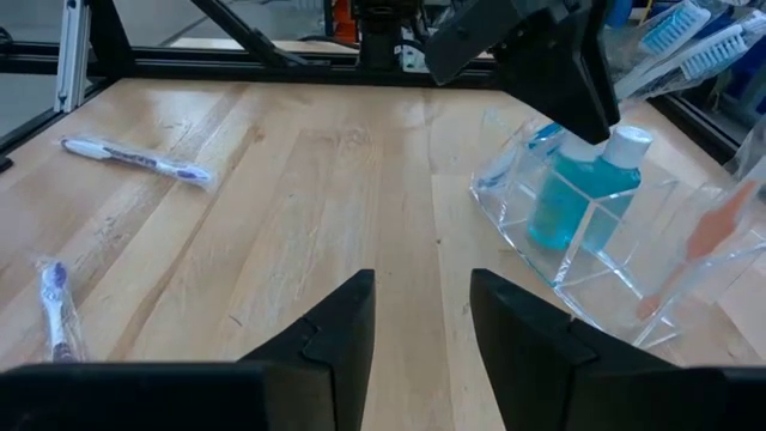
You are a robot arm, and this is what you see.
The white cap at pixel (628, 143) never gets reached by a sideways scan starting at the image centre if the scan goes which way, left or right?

left

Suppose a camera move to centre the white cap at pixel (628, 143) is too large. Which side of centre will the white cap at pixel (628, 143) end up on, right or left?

left

